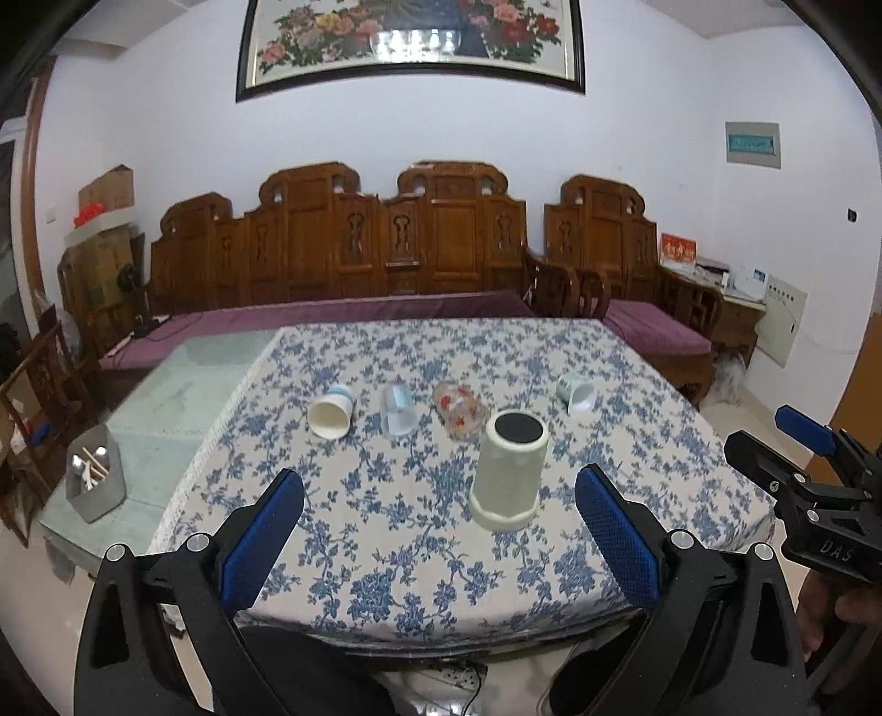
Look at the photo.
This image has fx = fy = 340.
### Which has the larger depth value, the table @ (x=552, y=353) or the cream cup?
The table.

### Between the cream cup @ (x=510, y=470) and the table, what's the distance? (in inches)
21.0 inches.

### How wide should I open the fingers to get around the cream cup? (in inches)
2.8 inches.

